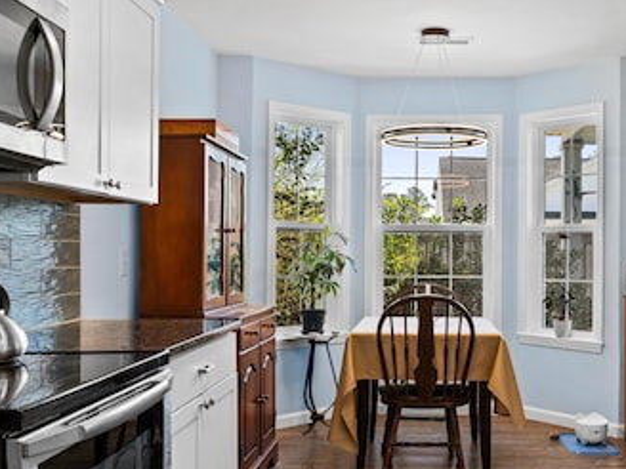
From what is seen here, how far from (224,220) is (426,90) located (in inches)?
88.6

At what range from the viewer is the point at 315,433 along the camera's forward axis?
479cm

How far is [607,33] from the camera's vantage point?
4140 mm

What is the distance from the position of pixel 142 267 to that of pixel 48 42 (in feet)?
5.82

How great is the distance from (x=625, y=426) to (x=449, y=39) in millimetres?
2710

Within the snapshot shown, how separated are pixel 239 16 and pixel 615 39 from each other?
2229 mm

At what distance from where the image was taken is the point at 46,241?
2834 mm

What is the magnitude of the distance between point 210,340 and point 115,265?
0.93 metres

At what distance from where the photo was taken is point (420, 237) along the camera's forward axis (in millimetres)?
5405

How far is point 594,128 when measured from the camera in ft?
15.9

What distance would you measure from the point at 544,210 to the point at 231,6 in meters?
2.59

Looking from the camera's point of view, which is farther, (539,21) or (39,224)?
(539,21)

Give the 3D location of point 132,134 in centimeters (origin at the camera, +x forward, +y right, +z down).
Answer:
(274, -63, -36)

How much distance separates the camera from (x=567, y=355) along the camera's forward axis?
16.0ft

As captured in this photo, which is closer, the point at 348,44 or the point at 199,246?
the point at 199,246

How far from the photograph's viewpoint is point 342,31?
14.2ft

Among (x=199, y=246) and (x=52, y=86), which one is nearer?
(x=52, y=86)

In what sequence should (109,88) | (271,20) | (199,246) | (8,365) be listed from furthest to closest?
(271,20) → (199,246) → (109,88) → (8,365)

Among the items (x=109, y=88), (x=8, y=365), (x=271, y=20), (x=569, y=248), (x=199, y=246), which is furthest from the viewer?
(x=569, y=248)

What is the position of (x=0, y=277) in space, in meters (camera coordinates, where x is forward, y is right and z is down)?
(2.51, -0.98, 0.14)

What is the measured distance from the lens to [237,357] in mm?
3152

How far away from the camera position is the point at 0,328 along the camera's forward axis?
5.94ft

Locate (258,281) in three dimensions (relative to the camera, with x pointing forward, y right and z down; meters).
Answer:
(5.00, -0.35, 0.32)
